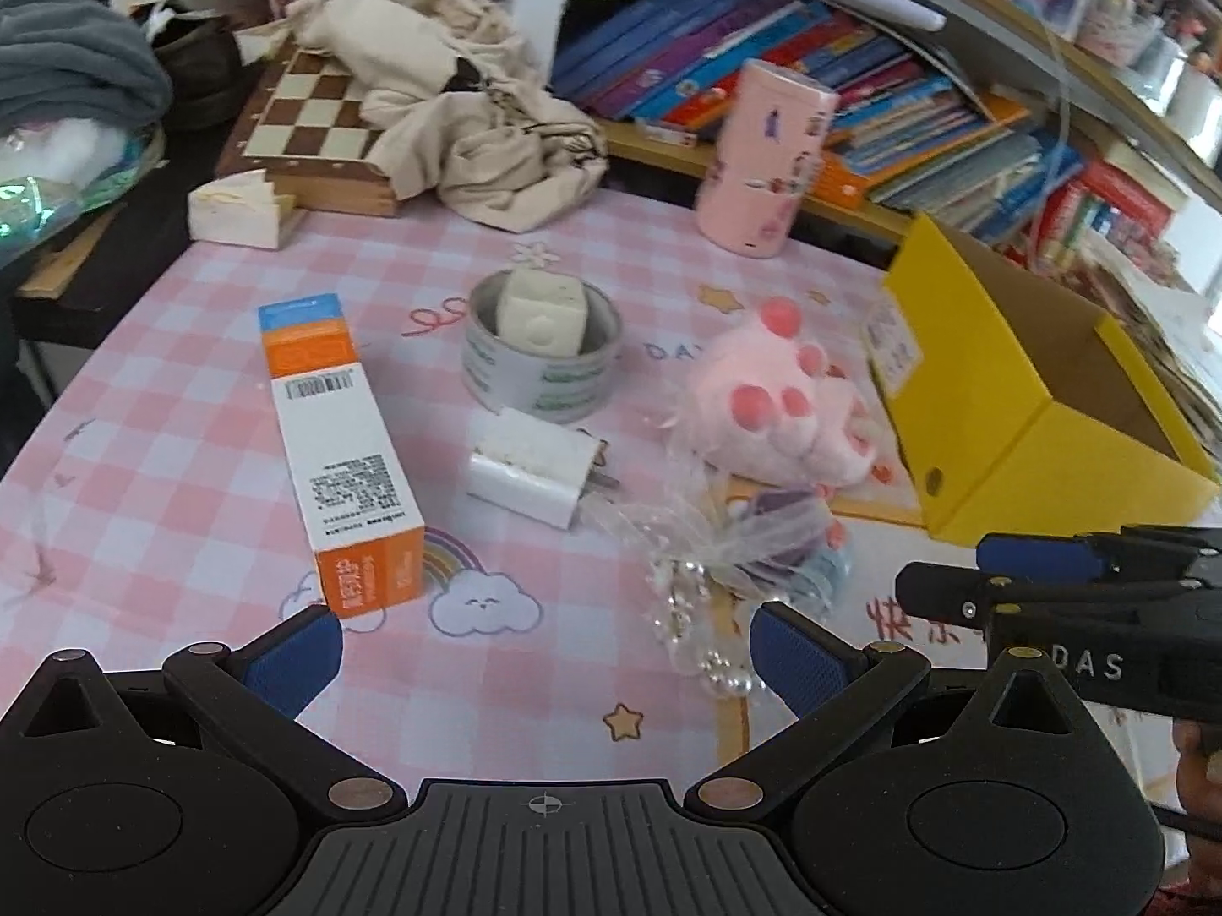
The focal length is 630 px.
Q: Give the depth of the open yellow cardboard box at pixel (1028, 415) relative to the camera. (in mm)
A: approximately 256 mm
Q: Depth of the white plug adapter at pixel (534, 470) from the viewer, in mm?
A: approximately 275 mm
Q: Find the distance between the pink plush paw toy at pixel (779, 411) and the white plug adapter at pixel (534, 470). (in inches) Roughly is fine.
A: approximately 5 in
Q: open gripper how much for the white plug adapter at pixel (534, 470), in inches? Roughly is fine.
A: approximately 2 in
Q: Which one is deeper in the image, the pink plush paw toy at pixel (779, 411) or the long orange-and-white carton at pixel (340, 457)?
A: the pink plush paw toy
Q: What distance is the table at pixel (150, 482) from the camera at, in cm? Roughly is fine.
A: approximately 26 cm
